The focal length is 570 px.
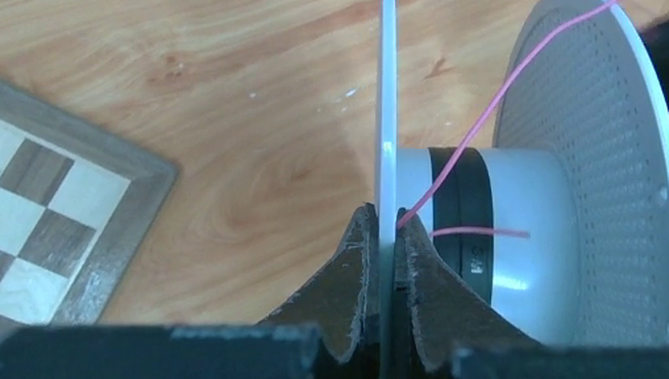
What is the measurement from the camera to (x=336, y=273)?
10.1cm

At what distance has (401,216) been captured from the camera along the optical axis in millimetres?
137

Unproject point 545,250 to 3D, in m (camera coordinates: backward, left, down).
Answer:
(-0.167, -0.064, 0.018)

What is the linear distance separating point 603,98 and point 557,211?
0.038 metres

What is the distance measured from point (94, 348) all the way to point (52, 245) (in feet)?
1.116

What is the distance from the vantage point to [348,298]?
8.9 centimetres

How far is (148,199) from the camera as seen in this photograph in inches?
14.03

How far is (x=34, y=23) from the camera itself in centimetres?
37.7

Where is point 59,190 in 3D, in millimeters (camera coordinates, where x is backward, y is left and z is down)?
(-347, 158, 0)

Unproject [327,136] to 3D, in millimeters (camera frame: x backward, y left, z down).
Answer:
(-409, 4, -39)

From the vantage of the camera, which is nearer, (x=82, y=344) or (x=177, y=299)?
(x=82, y=344)

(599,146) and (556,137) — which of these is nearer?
(599,146)

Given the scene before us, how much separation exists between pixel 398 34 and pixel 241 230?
18.7 cm

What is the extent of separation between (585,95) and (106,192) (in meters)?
0.284

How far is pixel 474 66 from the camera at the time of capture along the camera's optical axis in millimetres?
440

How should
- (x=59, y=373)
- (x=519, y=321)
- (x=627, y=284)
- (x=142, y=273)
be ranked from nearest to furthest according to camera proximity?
1. (x=59, y=373)
2. (x=627, y=284)
3. (x=519, y=321)
4. (x=142, y=273)

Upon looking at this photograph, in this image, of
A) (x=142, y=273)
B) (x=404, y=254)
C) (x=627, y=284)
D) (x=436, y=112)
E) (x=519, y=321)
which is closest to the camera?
(x=404, y=254)

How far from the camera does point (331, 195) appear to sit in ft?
1.329

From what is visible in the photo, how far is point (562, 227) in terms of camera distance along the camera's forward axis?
168 mm

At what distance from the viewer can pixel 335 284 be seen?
0.312 ft

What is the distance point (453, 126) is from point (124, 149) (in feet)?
0.758

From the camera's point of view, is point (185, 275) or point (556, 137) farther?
point (185, 275)

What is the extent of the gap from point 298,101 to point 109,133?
0.406 ft
